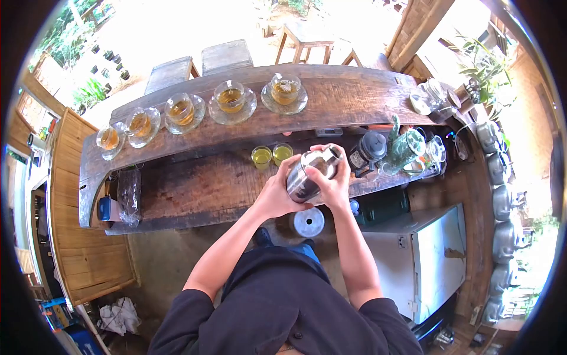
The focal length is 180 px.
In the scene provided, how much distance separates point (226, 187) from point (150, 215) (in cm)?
31.9

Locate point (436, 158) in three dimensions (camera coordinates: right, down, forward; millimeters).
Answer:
(572, -64, 521)

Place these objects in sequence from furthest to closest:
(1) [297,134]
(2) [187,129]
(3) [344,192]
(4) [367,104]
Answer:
(1) [297,134] > (4) [367,104] > (2) [187,129] > (3) [344,192]

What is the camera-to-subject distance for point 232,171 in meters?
0.60

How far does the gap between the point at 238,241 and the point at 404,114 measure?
0.72 m

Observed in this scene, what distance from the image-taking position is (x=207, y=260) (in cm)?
33.0

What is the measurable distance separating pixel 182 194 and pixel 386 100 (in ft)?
2.71

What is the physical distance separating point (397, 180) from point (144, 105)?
3.887 feet

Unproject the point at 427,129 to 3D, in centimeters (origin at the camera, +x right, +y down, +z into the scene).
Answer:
(70.8, -23.4, 69.7)

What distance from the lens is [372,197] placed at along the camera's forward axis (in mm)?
1222

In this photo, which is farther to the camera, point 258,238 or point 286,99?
point 258,238

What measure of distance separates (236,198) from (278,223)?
887mm

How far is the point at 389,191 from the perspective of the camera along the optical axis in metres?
1.26

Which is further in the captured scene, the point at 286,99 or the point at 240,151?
the point at 240,151

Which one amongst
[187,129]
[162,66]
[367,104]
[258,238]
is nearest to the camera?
[187,129]

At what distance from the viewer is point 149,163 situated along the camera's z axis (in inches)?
22.59

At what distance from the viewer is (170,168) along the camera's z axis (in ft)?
1.90

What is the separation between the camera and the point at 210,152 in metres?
0.62

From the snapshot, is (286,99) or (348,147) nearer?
(286,99)

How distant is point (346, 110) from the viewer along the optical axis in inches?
21.25

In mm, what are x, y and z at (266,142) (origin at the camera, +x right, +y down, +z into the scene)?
(-71, -120, 654)

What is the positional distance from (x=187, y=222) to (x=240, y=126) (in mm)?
362

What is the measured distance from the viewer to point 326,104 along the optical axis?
53.7 cm
